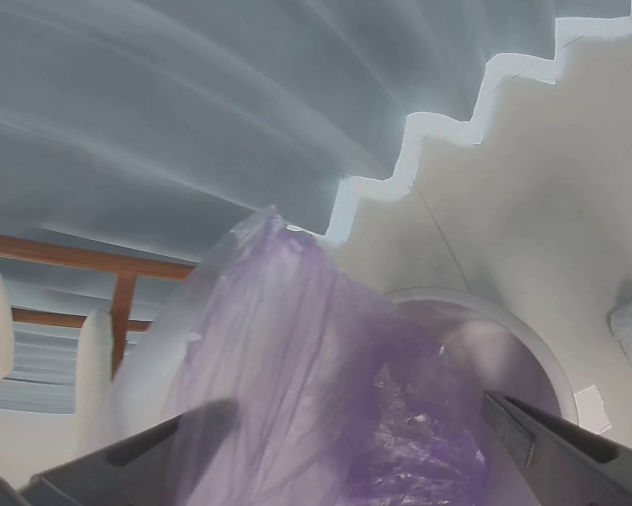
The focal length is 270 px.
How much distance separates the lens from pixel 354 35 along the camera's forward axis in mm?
350

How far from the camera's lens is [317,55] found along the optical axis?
1.174ft

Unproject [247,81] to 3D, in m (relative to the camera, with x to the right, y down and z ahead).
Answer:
(-0.106, -0.245, 0.352)

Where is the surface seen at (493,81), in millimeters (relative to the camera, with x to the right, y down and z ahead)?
(347, -365, 421)

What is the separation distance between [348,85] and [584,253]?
17.72 inches

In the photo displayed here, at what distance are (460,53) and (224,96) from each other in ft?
1.26

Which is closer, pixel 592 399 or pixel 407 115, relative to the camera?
pixel 592 399

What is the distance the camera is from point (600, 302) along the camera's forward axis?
0.753ft

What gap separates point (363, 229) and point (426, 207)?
144 mm

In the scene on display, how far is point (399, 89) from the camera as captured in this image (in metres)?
0.44

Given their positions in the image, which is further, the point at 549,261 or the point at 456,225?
the point at 456,225

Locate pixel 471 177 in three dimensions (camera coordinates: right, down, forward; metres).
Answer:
(0.274, -0.140, 0.419)

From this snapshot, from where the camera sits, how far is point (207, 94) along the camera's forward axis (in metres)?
0.38

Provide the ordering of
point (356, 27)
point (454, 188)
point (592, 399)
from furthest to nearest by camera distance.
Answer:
point (454, 188)
point (356, 27)
point (592, 399)

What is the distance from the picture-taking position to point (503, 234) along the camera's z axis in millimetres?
358

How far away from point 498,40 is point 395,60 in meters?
0.22

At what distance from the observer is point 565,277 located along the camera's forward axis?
10.80 inches

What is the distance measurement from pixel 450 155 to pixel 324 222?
0.31 m

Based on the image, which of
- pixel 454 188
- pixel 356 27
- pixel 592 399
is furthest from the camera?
pixel 454 188

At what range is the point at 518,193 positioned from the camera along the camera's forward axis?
0.35 meters

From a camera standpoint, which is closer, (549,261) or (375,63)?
(549,261)

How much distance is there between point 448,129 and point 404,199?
17.5 centimetres

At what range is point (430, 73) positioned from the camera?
1.196 feet
